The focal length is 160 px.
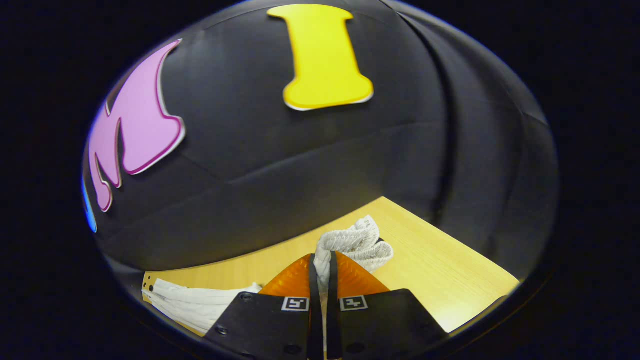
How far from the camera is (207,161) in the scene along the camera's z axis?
8.21 inches

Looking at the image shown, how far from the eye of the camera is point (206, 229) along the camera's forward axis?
0.267 m

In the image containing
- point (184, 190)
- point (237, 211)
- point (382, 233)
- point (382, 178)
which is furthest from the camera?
point (382, 178)

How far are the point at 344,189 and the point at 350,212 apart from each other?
0.099 metres

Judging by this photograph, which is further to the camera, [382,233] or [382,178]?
[382,178]

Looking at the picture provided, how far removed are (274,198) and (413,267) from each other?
0.999ft

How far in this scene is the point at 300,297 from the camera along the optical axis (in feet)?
0.225

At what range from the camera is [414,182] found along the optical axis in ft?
1.408

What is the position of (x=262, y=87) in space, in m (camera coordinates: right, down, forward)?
(-0.087, -0.164, 0.188)

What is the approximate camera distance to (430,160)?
15.56 inches

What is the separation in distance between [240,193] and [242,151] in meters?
0.089

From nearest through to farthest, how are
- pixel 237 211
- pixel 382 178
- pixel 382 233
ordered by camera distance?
pixel 237 211
pixel 382 233
pixel 382 178

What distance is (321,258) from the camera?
0.420ft

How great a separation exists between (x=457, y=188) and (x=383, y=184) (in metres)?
0.278

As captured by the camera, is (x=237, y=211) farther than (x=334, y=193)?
No

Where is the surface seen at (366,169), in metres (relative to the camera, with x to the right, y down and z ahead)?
(0.106, -0.039, 0.361)

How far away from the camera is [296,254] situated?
356 mm

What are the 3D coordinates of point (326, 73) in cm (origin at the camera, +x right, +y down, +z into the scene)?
(0.8, -21.0, 20.9)

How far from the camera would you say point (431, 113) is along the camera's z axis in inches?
12.85

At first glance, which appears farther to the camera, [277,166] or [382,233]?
[382,233]

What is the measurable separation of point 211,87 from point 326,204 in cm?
35.1

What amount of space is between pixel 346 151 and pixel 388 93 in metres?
0.180

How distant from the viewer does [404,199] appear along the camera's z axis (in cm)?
45.8
